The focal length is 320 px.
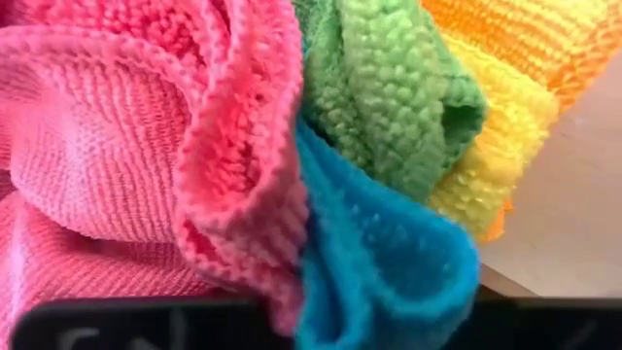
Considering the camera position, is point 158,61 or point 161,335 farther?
point 158,61

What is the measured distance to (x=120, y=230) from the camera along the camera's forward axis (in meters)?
0.08

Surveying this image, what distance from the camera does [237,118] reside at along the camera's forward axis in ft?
0.21

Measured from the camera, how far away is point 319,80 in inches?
2.96

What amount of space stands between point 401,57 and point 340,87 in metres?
0.01

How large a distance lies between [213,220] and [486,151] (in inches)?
2.54

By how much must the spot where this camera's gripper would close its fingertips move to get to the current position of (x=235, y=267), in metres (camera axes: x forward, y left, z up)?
(-0.048, 0.025, 0.001)

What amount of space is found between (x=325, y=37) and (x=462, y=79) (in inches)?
1.30

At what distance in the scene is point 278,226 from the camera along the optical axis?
0.199ft

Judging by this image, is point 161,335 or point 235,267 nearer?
point 161,335

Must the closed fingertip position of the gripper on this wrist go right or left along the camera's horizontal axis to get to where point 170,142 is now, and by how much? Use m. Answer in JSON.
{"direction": "left", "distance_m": 0.043}

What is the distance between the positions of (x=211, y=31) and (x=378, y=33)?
1.42 inches

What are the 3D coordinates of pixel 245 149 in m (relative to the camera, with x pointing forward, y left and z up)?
(0.063, 0.013, 0.005)

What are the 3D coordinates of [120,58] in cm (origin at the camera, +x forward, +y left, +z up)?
(6.8, 4.1, 2.6)

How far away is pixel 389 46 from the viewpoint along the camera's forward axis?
0.225ft

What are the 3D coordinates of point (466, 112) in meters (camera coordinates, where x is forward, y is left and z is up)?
(0.072, -0.036, 0.015)

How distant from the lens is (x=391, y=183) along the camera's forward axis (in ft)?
0.24

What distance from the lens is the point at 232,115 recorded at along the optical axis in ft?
0.21

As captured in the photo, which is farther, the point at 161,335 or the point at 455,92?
the point at 455,92

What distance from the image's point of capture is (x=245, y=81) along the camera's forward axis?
6.5 cm

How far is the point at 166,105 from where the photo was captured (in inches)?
2.80

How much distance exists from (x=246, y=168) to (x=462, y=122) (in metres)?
0.05

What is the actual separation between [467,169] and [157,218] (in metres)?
0.08

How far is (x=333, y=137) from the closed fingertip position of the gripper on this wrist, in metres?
0.04
